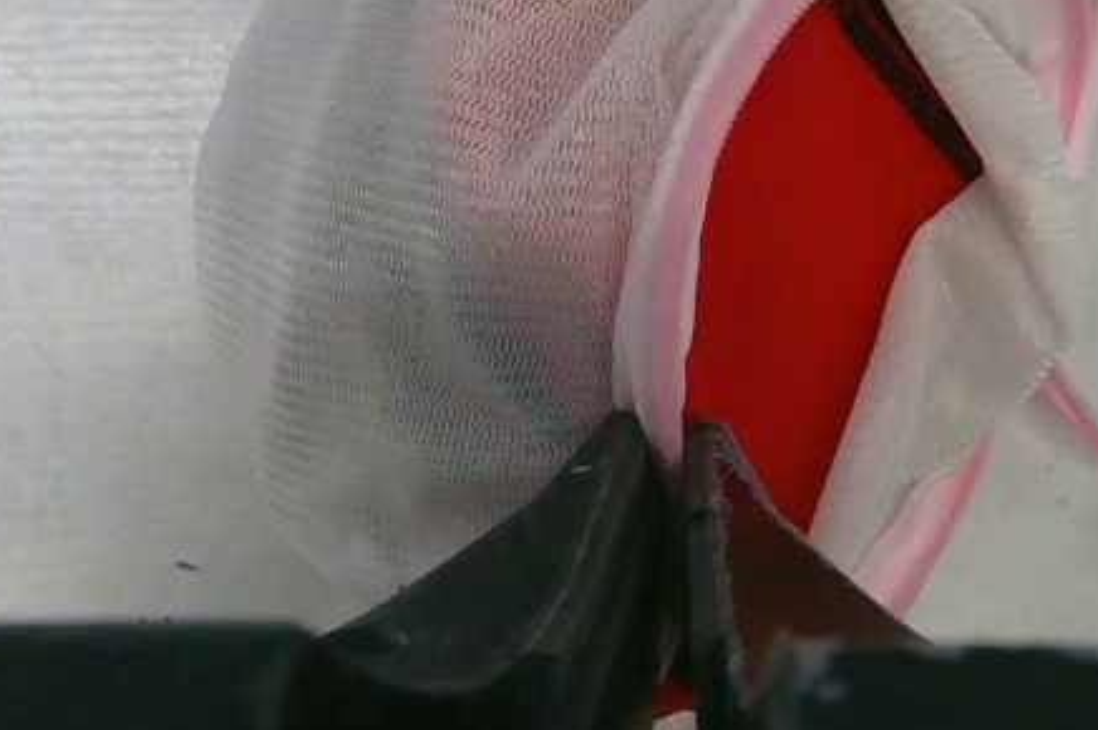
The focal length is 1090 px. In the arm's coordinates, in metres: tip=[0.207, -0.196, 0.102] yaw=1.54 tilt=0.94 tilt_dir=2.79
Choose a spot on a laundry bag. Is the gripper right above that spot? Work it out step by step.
Laundry bag: pixel (701, 139)
Spot straight below the gripper: (517, 388)
Offset right in the image ~ -0.001 m
Offset up in the image ~ 0.039 m
Image right, in the arm's axes = (cos(yaw), sin(yaw)) = (cos(1.54), sin(1.54)) = (0.031, 1.000)
Image up, in the arm's axes = (-sin(yaw), cos(yaw)) = (-1.000, 0.031)
Move = offset right * image right + offset up * image up = -0.001 * (0.031, 1.000) + 0.039 * (-1.000, 0.031) = (-0.039, 0.000) m
New position = tip + move = (0.207, -0.196) + (-0.039, 0.000) = (0.168, -0.196) m
Length of the move = sqrt((-0.039)**2 + 0.000**2) = 0.039 m
Lined up (within 0.02 m)? 0.039 >= 0.02, so no
